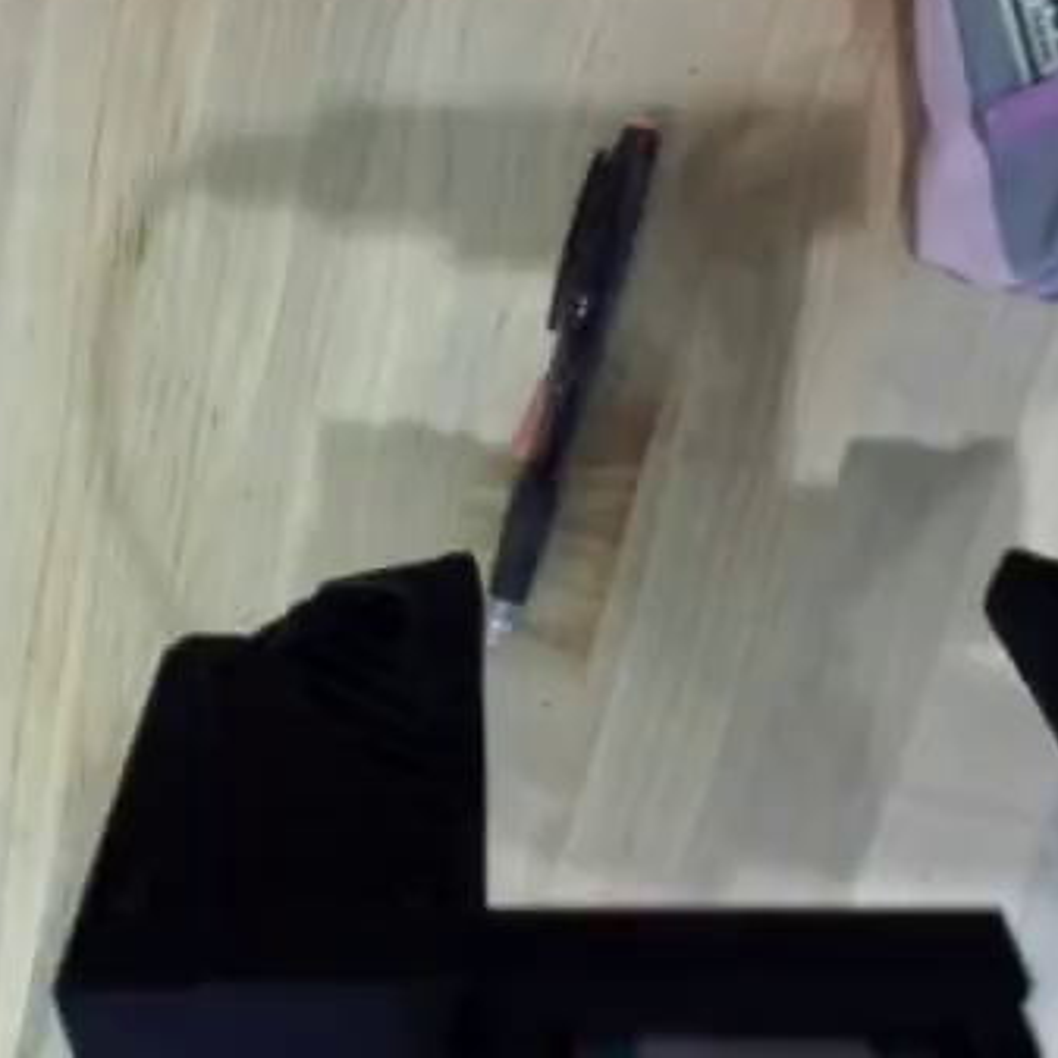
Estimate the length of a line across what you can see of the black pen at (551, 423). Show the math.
Physical size ≈ 13.6 cm
Edges: (497, 625), (632, 125)
Size in pixels = sqrt((632 - 497)^2 + (625 - 125)^2) = 518 px
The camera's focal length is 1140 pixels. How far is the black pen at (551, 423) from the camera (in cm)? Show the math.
Depth = focal length * physical size / size in pixels = 1140 * 13.6 / 518 = 29.9 cm
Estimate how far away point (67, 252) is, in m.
0.309
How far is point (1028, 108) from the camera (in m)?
0.241
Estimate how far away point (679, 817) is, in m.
0.327
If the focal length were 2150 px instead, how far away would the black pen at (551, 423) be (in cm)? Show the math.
Depth = focal length * physical size / size in pixels = 2150 * 13.6 / 518 = 56.4 cm
